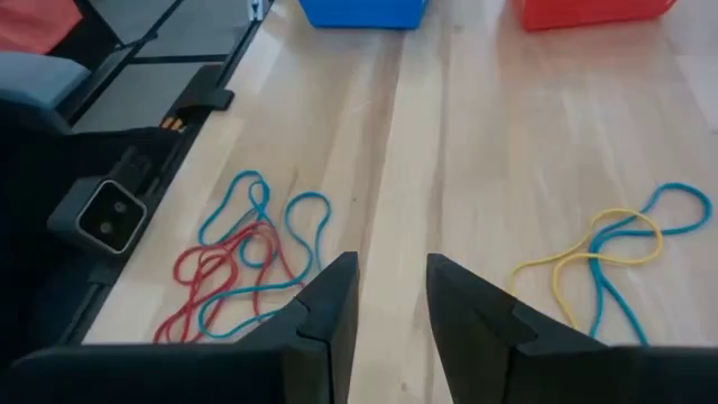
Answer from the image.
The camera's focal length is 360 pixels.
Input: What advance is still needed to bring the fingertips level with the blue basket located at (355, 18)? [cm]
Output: 34.5 centimeters
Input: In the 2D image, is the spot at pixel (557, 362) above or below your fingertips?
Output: below
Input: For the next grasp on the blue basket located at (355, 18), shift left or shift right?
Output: left
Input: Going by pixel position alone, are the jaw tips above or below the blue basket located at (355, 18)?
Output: below
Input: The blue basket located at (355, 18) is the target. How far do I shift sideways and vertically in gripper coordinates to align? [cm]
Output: left by 1.7 centimeters, up by 10.6 centimeters
